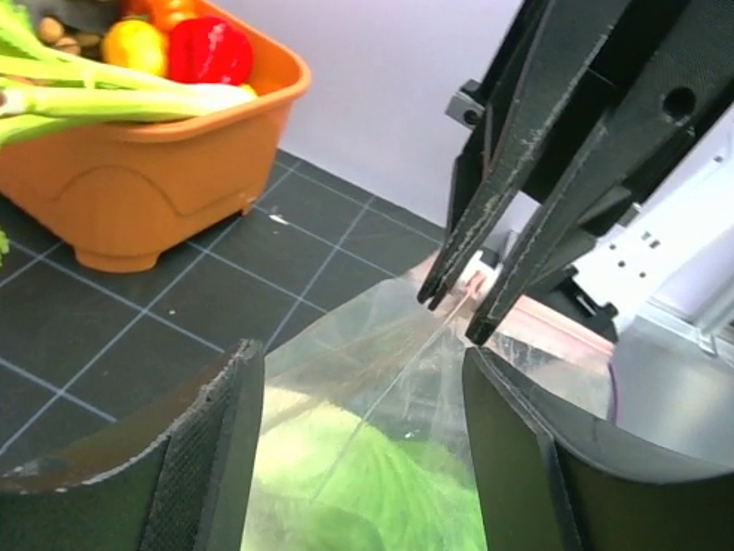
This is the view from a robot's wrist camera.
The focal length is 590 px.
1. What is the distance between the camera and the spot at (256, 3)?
That's 72.9 cm.
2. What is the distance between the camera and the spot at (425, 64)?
That's 70.5 cm.
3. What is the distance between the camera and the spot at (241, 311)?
That's 55.4 cm.
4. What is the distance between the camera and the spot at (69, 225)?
That's 49.9 cm.
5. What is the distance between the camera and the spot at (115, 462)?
That's 7.4 cm.
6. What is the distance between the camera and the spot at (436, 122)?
That's 74.1 cm.
